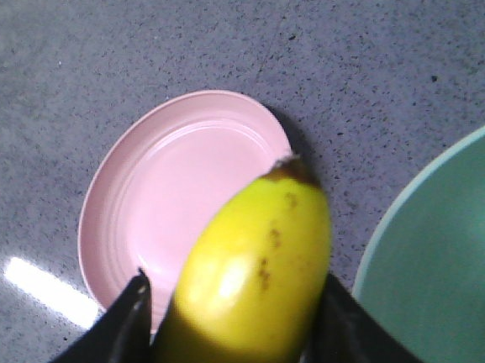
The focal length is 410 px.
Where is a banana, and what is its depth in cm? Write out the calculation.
Pixel: (231, 335)
Edge pixels: (185, 265), (313, 315)
Apparent span = sqrt((313 - 185)**2 + (315 - 265)**2) = 137 px
True span ~ 3.2 cm
Depth = focal length * true span / apparent span = 410 * 3.2 / 137 = 9.6 cm
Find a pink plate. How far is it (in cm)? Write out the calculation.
Pixel: (205, 142)
Edge pixels: (92, 293), (243, 95)
Apparent span = sqrt((243 - 92)**2 + (293 - 95)**2) = 249 px
True span ~ 19.8 cm
Depth = focal length * true span / apparent span = 410 * 19.8 / 249 = 32.6 cm
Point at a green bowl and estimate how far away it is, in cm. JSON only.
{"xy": [420, 282], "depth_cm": 18.2}
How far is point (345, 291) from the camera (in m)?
0.10
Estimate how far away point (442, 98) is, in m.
0.28
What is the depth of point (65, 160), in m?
0.45
